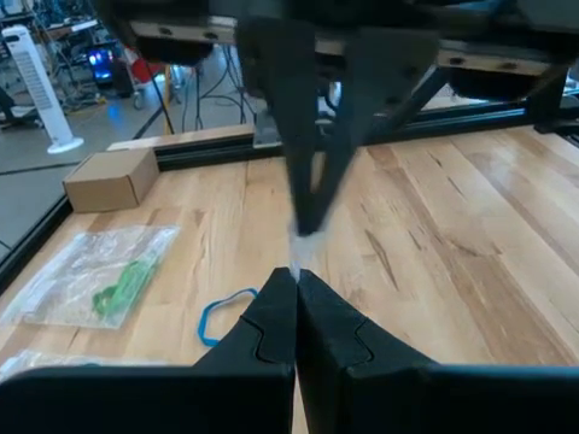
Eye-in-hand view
Estimate the true distance between point (x=522, y=48) and point (x=548, y=195). Use m. Use a full sentence.
The 3D distance between point (x=522, y=48) and point (x=548, y=195) comes to 0.367 meters.
Estimate the true distance between point (x=516, y=138) and point (x=513, y=75). Use m. Use a full sentence.
The 3D distance between point (x=516, y=138) and point (x=513, y=75) comes to 0.475 meters.
Estimate the true distance between point (x=230, y=198) and point (x=553, y=31). Use m. Use a full sentence.
The 3D distance between point (x=230, y=198) and point (x=553, y=31) comes to 0.441 meters.
How far away from the viewer does point (x=130, y=171) sit? Use m. Use a full sentence.
Point (x=130, y=171) sits 0.543 meters from the camera.
